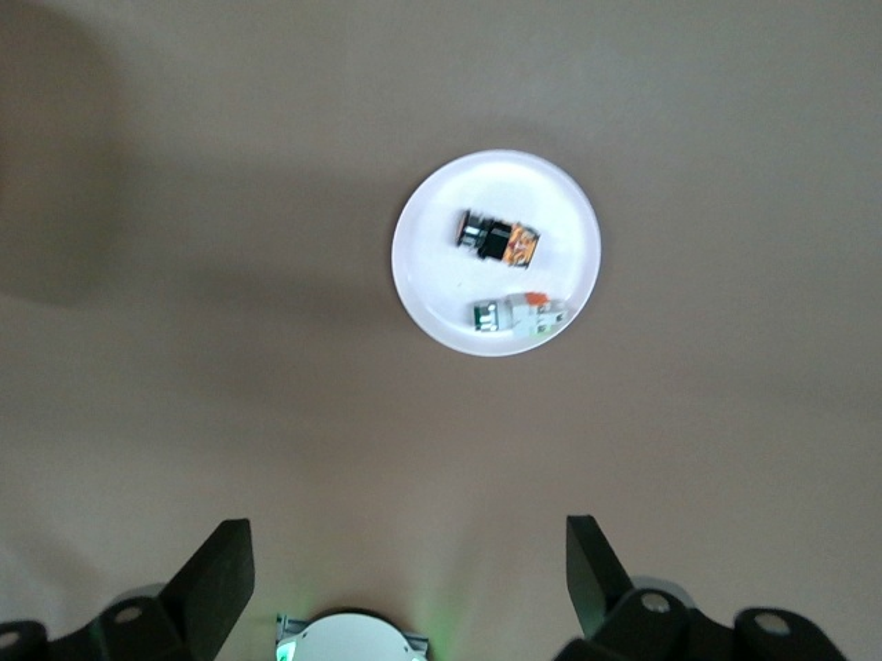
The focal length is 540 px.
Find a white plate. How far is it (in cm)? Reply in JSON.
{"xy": [516, 186], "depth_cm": 46.2}
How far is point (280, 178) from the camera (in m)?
0.47
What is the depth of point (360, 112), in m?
0.45
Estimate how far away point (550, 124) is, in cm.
45.0
